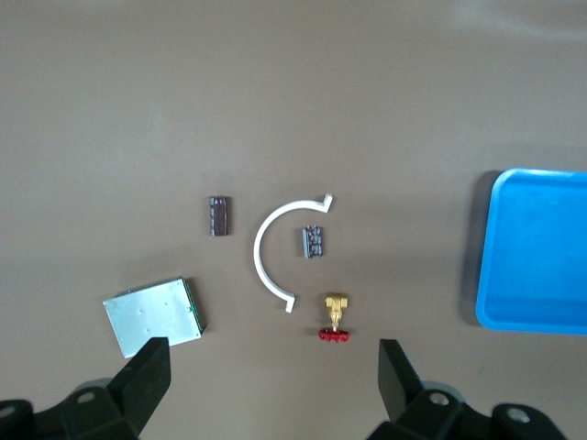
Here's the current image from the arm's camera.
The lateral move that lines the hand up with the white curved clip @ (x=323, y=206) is 51 millimeters to the right.
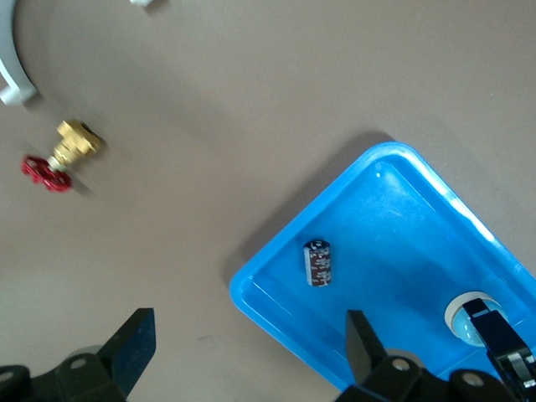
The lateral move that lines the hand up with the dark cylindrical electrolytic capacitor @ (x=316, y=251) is 61 millimeters to the right.
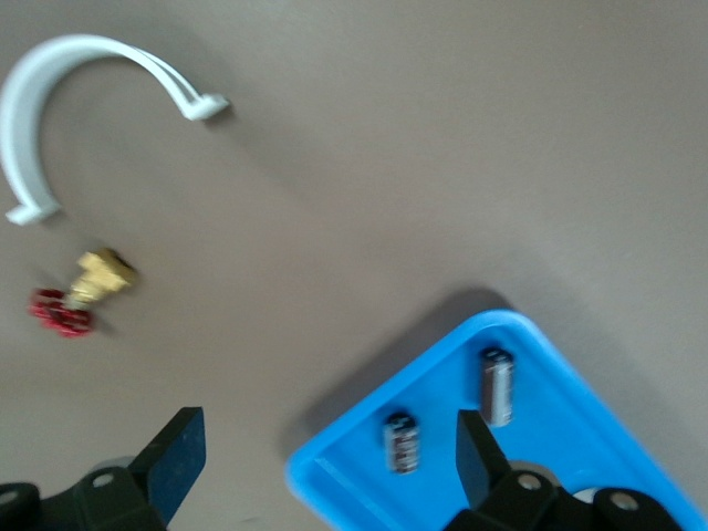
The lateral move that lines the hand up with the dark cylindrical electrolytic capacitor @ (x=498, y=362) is 124 millimeters to the right.
